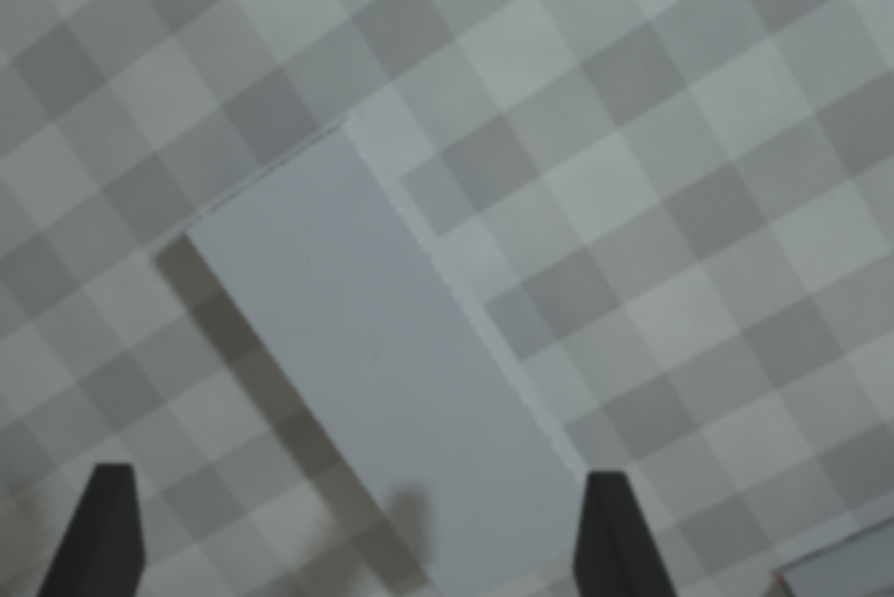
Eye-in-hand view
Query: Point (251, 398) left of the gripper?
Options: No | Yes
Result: Yes
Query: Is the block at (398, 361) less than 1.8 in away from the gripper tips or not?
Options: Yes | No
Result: No
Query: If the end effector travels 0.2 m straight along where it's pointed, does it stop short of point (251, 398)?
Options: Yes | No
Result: No
